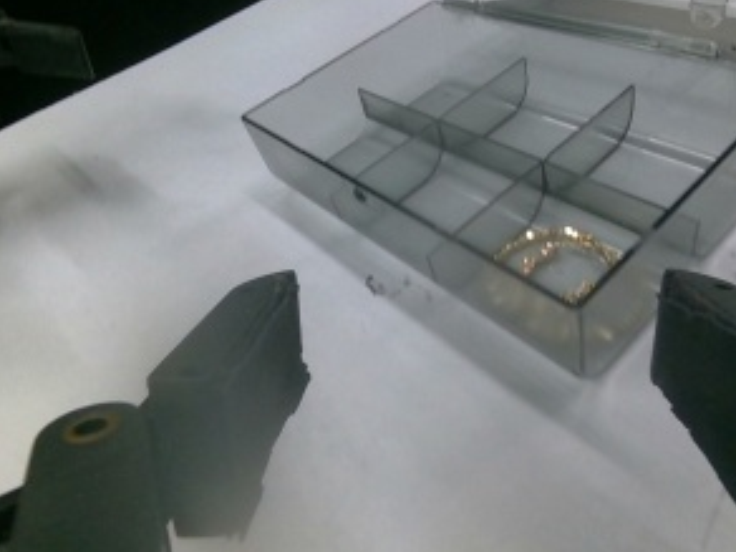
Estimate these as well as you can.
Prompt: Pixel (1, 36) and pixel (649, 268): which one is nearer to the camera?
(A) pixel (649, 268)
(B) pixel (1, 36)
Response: (A) pixel (649, 268)

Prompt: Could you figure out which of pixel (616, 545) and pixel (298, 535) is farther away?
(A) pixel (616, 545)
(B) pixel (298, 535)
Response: (B) pixel (298, 535)

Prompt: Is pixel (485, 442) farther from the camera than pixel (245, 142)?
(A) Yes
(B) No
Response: (B) No

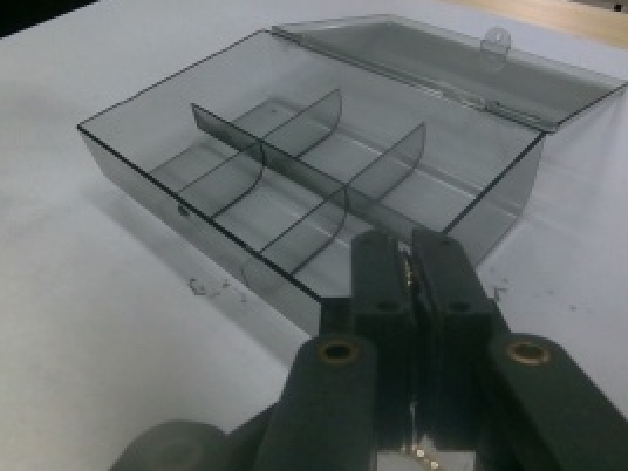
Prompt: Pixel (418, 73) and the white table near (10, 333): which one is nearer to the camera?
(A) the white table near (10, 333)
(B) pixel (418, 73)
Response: (A) the white table near (10, 333)

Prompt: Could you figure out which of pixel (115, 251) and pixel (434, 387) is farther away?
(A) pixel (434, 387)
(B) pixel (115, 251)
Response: (B) pixel (115, 251)

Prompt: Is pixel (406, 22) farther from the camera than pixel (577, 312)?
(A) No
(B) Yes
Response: (B) Yes

